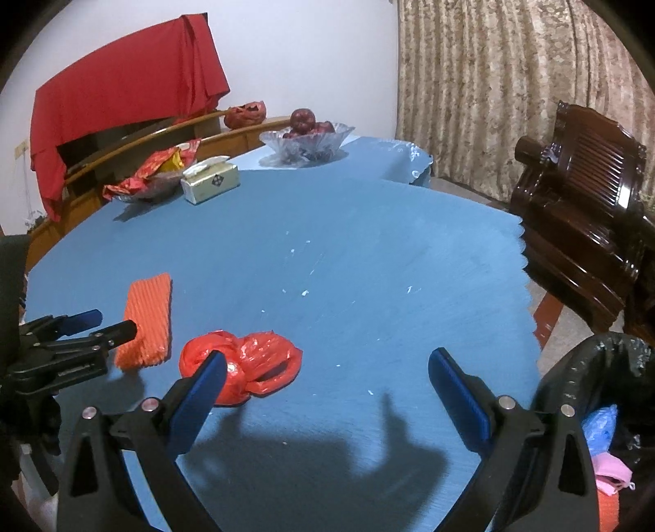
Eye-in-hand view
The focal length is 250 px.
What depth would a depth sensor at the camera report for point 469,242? About 296 mm
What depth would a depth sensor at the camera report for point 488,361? About 172 mm
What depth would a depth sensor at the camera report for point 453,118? About 1605 mm
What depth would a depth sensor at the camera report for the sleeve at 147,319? About 209 mm
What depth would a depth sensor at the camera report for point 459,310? About 217 mm
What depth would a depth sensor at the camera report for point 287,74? About 1358 mm
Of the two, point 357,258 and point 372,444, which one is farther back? Point 357,258
